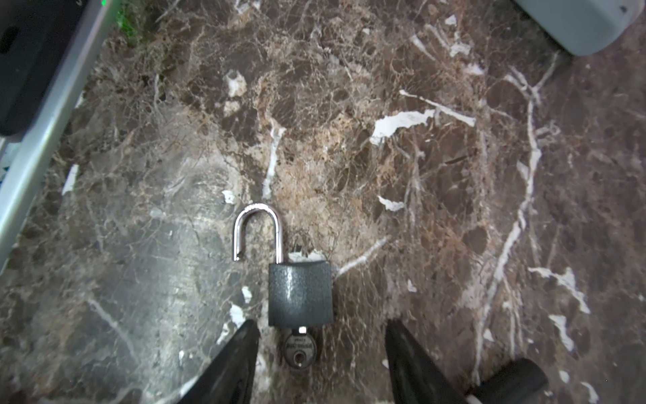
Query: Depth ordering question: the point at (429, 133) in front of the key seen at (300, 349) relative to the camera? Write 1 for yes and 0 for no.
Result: 0
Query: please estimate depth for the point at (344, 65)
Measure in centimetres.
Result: 15.0 centimetres
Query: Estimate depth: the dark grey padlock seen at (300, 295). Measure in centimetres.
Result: 11.0 centimetres
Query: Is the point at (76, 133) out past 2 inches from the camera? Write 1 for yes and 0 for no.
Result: 1
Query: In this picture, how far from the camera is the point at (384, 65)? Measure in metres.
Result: 0.154 metres
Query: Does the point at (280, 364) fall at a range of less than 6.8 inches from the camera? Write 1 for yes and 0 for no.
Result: 1
